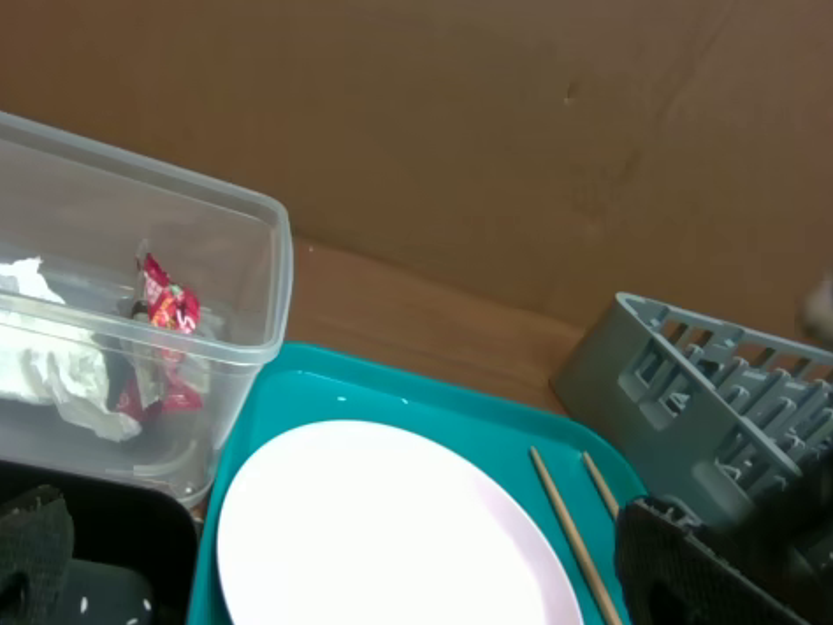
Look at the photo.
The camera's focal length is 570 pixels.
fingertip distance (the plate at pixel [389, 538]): 22.5 centimetres
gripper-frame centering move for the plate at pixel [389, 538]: right by 2.3 centimetres, down by 16.7 centimetres
